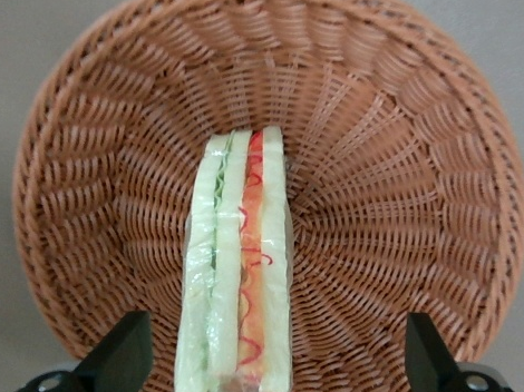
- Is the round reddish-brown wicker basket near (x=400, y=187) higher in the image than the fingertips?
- Yes.
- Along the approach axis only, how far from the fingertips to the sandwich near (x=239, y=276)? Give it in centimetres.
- The sandwich near (x=239, y=276): 3.9 cm.
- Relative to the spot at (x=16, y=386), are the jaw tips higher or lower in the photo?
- In the photo, the jaw tips appear higher than the spot at (x=16, y=386).
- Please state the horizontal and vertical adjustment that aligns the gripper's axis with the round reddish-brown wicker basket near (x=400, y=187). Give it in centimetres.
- You'd move 6.9 cm right and 2.8 cm up.
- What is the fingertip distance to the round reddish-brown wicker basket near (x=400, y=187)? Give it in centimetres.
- Distance is 14.2 cm.
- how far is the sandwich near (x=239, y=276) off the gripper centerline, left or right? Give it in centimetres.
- I'd say 2.3 cm left.
